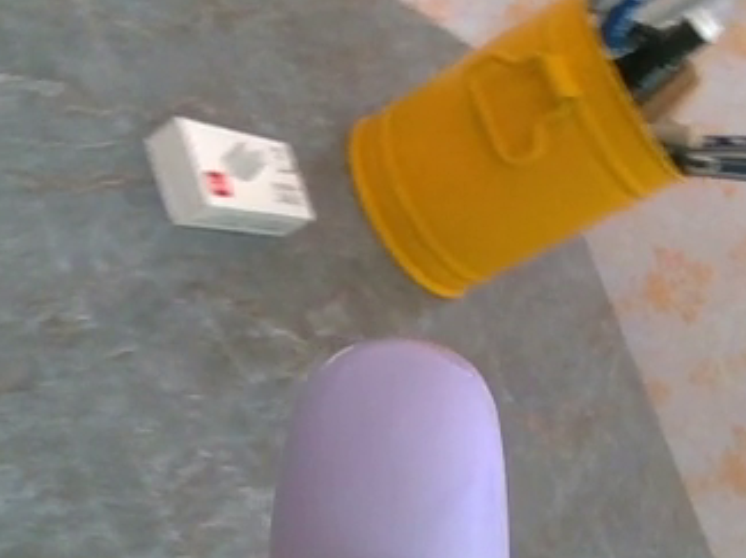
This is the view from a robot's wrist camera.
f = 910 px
Q: Which side of the small white box at (223, 177) do I nudge, left or right, so it ends up closer to the middle of the image?
A: Left.
Q: Pushing the small white box at (223, 177) from its left side in the image, would it travel toward the middle or the edge of the photo?
A: The middle.
